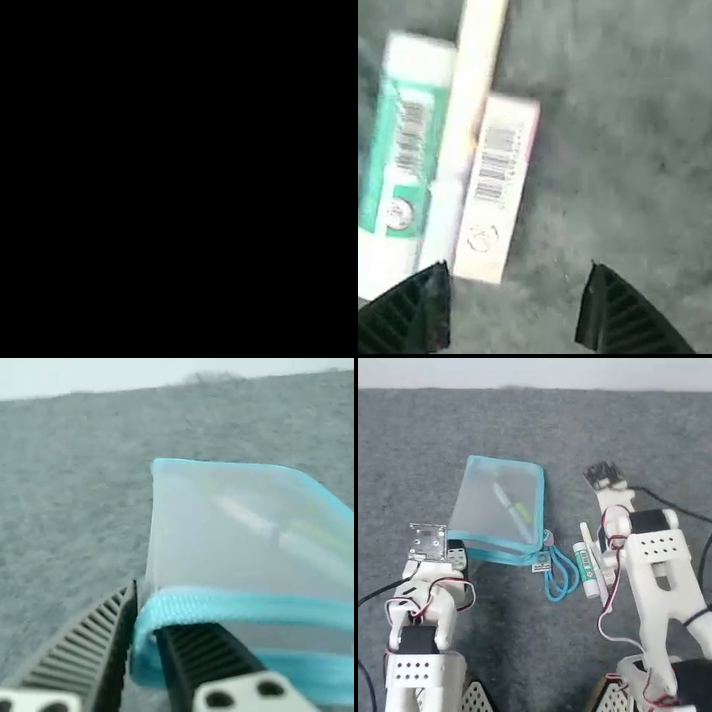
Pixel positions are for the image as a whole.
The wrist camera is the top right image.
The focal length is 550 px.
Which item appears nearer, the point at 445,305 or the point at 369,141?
the point at 445,305

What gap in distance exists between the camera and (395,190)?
16.2cm

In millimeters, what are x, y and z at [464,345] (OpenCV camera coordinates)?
(-25, 60, 193)

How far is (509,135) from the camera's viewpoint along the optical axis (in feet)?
0.54

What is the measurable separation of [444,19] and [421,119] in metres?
0.03

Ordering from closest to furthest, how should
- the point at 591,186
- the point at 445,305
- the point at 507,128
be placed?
the point at 445,305 → the point at 507,128 → the point at 591,186

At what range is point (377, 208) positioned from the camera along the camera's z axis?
0.16 m

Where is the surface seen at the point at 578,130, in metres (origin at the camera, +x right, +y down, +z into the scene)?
(0.014, -0.015, 0.181)

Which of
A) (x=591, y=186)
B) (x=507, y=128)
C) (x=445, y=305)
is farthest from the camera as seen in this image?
(x=591, y=186)

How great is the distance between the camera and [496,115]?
16.4 centimetres

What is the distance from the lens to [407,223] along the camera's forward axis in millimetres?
164

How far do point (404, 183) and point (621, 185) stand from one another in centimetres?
7.2

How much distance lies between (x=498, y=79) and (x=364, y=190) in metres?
0.05

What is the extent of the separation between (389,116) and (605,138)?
0.07 meters

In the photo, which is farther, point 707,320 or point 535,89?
point 707,320

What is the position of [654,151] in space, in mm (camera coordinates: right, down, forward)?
(39, -8, 185)

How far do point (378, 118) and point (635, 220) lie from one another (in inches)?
3.56

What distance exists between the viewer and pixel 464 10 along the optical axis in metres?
0.17

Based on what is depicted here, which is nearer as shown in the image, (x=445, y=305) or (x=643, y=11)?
(x=445, y=305)

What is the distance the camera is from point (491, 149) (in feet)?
0.54

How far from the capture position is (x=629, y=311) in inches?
4.46

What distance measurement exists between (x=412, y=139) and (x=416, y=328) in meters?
0.07

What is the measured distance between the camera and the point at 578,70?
0.582ft
